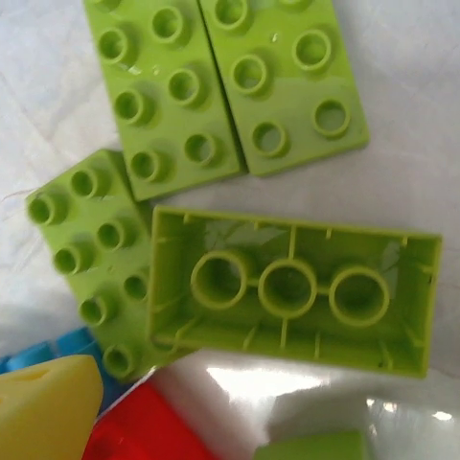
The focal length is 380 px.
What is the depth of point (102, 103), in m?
0.114
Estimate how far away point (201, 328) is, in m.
0.095
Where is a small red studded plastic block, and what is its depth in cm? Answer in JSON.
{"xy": [141, 428], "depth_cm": 10.6}
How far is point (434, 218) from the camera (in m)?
0.099
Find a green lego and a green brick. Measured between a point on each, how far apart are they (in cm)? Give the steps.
Green lego: pixel (359, 304), depth ~ 9.3 cm
Green brick: pixel (279, 48), depth ~ 9.3 cm
Difference in the image plane ~ 6.7 cm
Depth difference = 9.3 - 9.3 = 0.0 cm
Total distance = sqrt(difference in the image plane**2 + depth difference**2) = sqrt(6.7**2 + 0.0**2) = 6.7 cm
